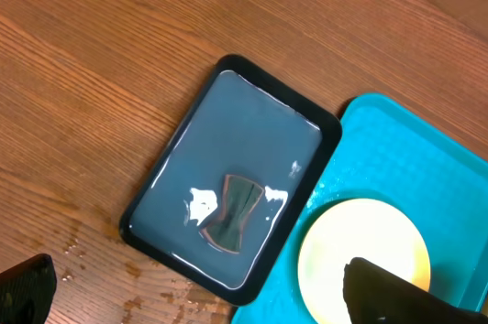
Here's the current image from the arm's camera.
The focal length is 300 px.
- In a straight line, how far is the turquoise tray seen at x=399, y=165 from the fingertips? [centimetres] Round it. Spell it out.
- forty-five centimetres
